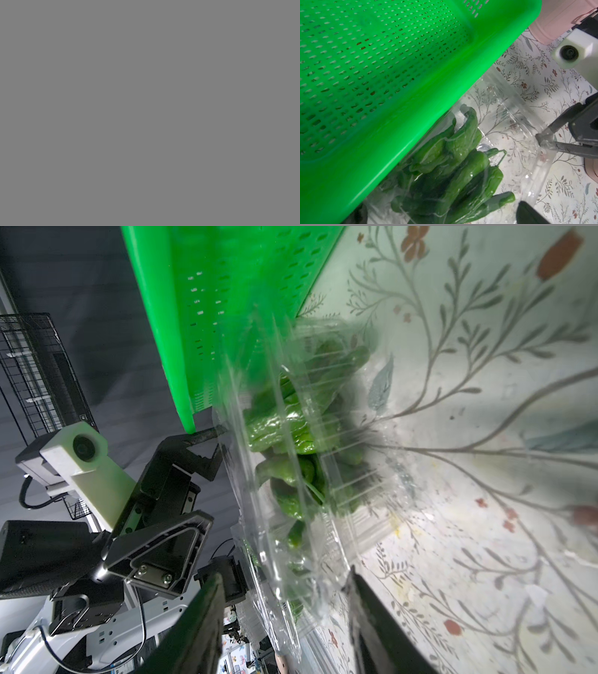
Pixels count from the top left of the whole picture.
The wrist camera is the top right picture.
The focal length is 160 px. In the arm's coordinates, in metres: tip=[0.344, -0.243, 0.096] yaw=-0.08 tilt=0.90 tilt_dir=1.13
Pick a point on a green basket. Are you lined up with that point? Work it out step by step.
Green basket: at (338, 79)
Where the gripper would land if lowered vertically: (409, 198)
Offset right in the picture ~ -0.084 m
Offset up in the picture ~ 0.110 m
Picture right, in the arm's axes = (cos(yaw), sin(yaw)) = (cos(-0.08), sin(-0.08)) = (0.997, -0.080)
Picture up, in the arm's axes = (-sin(yaw), cos(yaw)) = (0.080, 0.997)
Move = offset right * picture right + offset up * picture up = -0.084 * (0.997, -0.080) + 0.110 * (0.080, 0.997) = (-0.075, 0.116) m
New position = tip + move = (0.344, -0.243) + (-0.075, 0.116) = (0.269, -0.127) m
Distance to move = sqrt((-0.075)**2 + 0.116**2) = 0.138 m
Lined up (within 0.02 m)? 0.138 >= 0.02, so no
